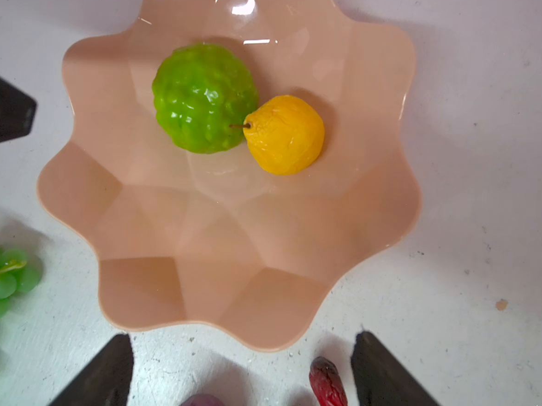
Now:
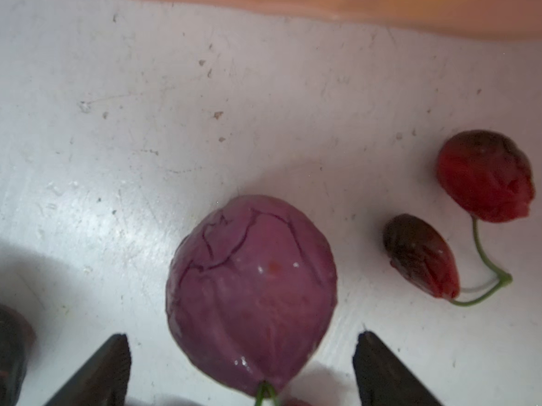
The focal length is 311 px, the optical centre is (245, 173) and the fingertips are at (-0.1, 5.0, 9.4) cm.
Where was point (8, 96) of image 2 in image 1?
[91, 326]
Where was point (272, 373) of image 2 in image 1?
out of view
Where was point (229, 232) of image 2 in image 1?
out of view
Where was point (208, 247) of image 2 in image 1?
out of view
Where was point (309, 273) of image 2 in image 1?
out of view
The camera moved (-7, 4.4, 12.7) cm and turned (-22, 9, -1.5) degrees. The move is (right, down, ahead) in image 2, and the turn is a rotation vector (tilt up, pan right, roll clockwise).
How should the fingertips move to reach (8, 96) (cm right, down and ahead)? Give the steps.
Same point in image 1: (91, 326)
Lens distortion: small, but non-square pixels can throw off triangulation
Depth by eye ~ 12.7 cm
Right of the camera = (x - centre x) * depth / focal length = (8 - 245) * 12.7 / 311 = -9.7 cm
Down from the camera = (y - centre y) * depth / focal length = (96 - 173) * 12.7 / 311 = -3.1 cm
Offset = (right, down, depth) - fingertips = (-9.7, -3.1, 12.7) - (-0.1, 5.0, 9.4) = (-9.6, -8.1, 3.3) cm
Would the fingertips close on that exact spot? no
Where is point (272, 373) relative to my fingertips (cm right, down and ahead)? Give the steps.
Same point in image 1: out of view, so can't triangulate
Depth by eye ~ 8.7 cm
Right of the camera ~ 0.8 cm
Down from the camera ~ 5.2 cm
Offset = (right, down, depth) - fingertips = (0.8, 5.2, 8.7) - (-0.1, 5.0, 9.4) = (0.9, 0.2, -0.7) cm
Would the fingertips close on that exact spot? yes
